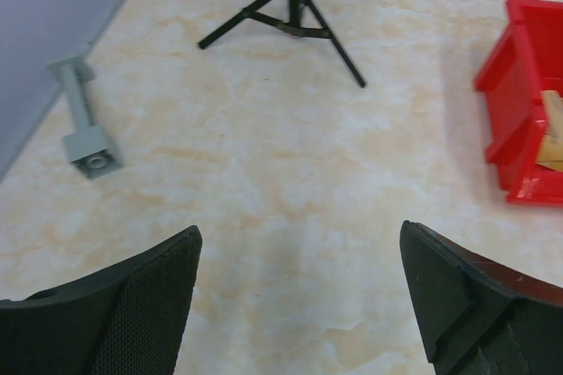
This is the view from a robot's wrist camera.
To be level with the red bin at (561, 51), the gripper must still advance 23 cm.
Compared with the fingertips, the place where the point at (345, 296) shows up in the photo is lower.
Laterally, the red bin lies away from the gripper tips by 25 cm to the right.
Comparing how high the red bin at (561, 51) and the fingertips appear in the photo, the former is higher.
